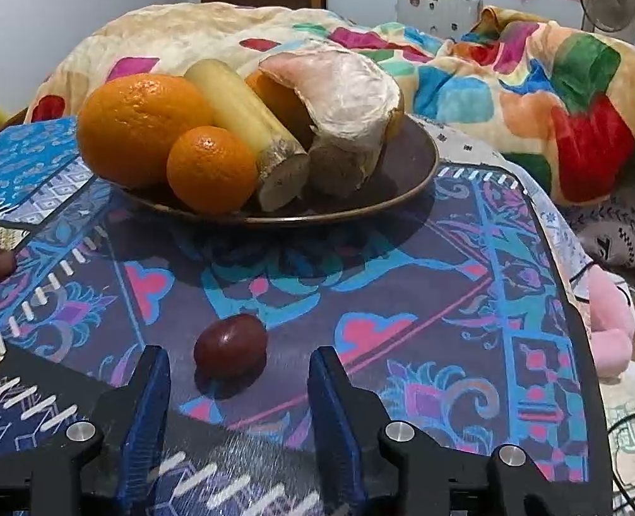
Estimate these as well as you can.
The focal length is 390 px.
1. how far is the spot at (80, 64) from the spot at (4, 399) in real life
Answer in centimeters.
73.7
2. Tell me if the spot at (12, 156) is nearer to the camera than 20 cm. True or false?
False
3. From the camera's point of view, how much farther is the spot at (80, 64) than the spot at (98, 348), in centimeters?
46.6
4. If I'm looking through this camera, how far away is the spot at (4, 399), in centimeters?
9.7
